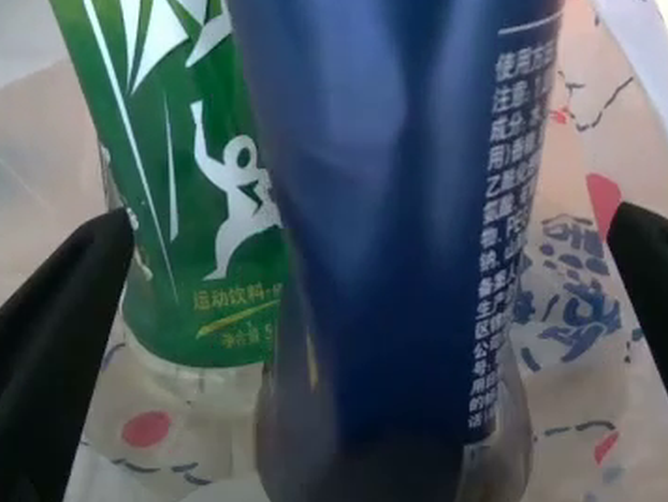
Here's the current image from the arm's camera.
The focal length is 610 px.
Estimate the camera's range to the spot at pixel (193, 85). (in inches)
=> 5.3 inches
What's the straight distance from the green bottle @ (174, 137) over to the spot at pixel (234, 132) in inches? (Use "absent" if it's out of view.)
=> 0.6 inches
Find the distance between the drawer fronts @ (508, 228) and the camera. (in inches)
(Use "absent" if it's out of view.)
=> absent
